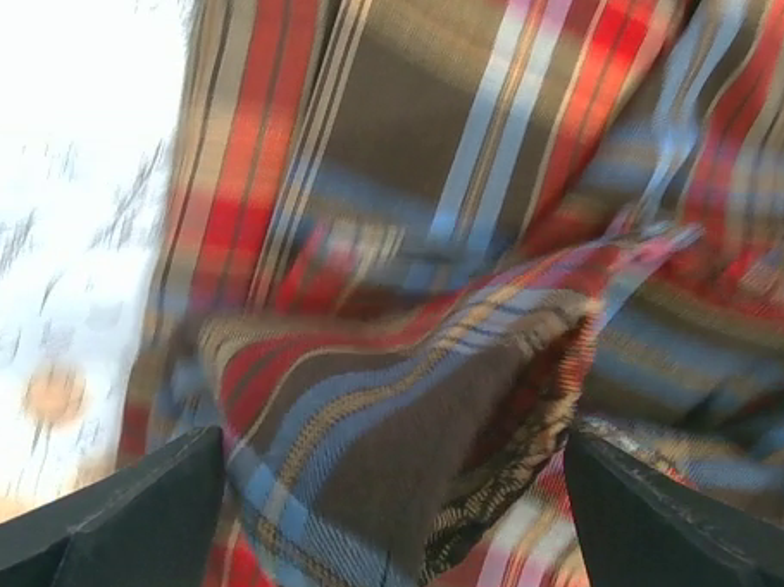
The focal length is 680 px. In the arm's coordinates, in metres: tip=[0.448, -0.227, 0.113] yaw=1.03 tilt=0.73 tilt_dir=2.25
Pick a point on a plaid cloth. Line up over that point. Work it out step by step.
Plaid cloth: at (504, 193)
Spot straight below the gripper: (393, 446)
Offset right in the image ≈ 0.059 m
Offset up in the image ≈ 0.057 m
Image right, in the arm's axes = (cos(yaw), sin(yaw)) = (cos(1.03), sin(1.03)) = (0.515, 0.857)
Image up, in the arm's axes = (-sin(yaw), cos(yaw)) = (-0.857, 0.515)
Move = offset right * image right + offset up * image up = 0.059 * (0.515, 0.857) + 0.057 * (-0.857, 0.515) = (-0.018, 0.080) m
New position = tip + move = (0.448, -0.227) + (-0.018, 0.080) = (0.430, -0.147) m
Distance to move = sqrt((-0.018)^2 + 0.080^2) = 0.082 m
Lined up to begin with (within 0.02 m)? 0.082 >= 0.02, so no
